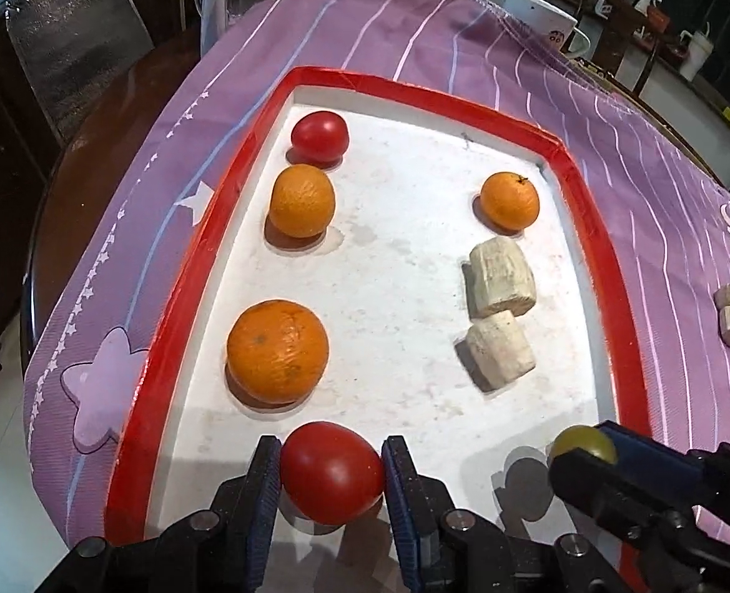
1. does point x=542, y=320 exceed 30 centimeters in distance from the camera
No
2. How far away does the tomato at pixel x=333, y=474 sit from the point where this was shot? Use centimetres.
9.9
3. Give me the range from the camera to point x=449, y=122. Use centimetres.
25.3
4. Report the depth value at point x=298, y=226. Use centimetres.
16.5
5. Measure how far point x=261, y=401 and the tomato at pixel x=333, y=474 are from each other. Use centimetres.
4.0
